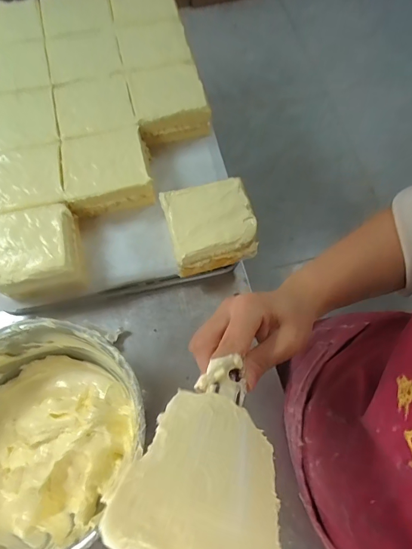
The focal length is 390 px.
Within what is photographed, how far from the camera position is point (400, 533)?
282mm

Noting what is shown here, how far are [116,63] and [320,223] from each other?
1128 mm

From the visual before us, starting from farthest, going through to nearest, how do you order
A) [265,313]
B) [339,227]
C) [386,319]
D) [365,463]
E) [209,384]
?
[339,227] > [386,319] > [365,463] > [265,313] > [209,384]

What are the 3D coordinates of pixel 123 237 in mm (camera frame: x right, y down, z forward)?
(-129, -58, 610)

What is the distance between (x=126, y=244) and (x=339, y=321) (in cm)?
34.1

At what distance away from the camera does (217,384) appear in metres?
0.254

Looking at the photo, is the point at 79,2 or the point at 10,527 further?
the point at 79,2

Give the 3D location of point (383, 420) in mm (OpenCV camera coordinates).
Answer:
(141, 116, 308)

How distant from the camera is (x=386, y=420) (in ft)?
1.004

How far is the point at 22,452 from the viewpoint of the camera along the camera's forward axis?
1.663 ft

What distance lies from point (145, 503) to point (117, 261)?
491 millimetres

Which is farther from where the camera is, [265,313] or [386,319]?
[386,319]

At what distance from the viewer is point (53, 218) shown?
0.556 meters

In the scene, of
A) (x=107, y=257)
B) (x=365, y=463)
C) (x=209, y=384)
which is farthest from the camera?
(x=107, y=257)

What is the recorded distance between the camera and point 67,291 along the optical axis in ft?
1.882

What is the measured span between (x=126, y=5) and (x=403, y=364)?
2.587 ft

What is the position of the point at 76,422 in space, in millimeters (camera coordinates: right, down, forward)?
(-171, 195, 511)

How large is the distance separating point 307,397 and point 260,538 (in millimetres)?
316

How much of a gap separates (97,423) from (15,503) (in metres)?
0.132

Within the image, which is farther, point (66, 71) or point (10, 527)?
point (66, 71)

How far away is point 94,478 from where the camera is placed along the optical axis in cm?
50.1

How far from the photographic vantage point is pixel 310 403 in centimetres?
43.9

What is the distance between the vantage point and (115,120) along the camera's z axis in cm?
63.5
